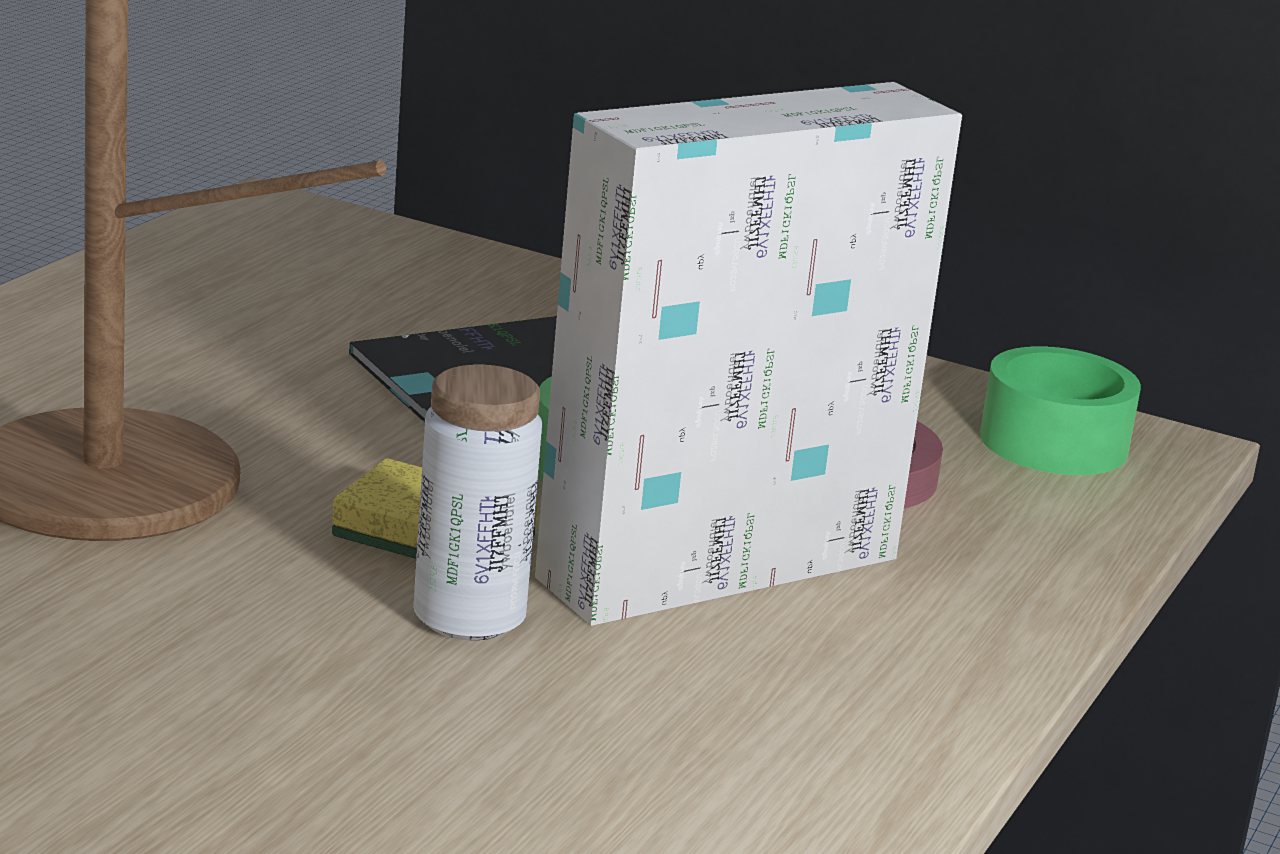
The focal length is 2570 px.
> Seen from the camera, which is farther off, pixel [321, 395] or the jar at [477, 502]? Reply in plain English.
The farther one is pixel [321, 395].
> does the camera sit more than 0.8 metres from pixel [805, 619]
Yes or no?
Yes
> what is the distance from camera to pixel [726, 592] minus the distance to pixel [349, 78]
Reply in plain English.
I'd say -3.79 metres.
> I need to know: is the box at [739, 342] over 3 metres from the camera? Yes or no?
No
